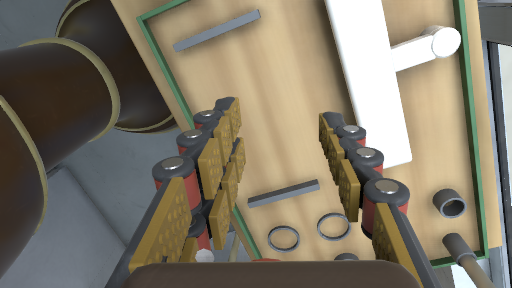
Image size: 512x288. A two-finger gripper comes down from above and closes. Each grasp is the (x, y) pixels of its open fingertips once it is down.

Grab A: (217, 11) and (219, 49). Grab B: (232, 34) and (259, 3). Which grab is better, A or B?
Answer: A

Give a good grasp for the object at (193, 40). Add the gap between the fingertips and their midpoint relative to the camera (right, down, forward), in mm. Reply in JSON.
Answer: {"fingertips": [[210, 15], [223, 46]], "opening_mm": 31, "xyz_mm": [-38, -111, 299]}

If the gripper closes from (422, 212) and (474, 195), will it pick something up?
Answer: Yes

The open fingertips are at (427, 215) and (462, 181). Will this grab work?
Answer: Yes

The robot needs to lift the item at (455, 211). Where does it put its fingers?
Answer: [[427, 211], [467, 188]]

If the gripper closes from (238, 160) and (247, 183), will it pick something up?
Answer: No

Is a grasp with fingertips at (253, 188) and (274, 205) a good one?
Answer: Yes

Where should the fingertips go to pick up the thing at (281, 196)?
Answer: [[278, 181], [287, 202]]

